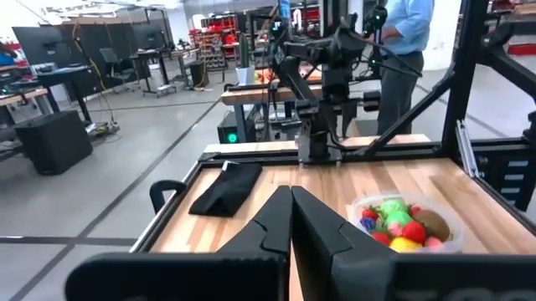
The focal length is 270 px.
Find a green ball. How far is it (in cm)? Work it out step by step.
Location: (399, 216)
Opposite edges: (387, 218), (411, 218)
Apparent span = 411 − 387 = 24 px
Real span ≈ 4.0 cm
Distance from the camera = focal length × real span ÷ apparent span = 270 × 4.0 ÷ 24 = 45.0 cm
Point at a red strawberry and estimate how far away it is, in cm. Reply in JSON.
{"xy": [414, 231], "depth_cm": 44.2}
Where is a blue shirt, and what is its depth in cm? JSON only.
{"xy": [410, 12], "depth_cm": 186.9}
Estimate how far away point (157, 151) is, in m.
3.299
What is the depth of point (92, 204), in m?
2.368
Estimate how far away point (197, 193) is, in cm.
72.6
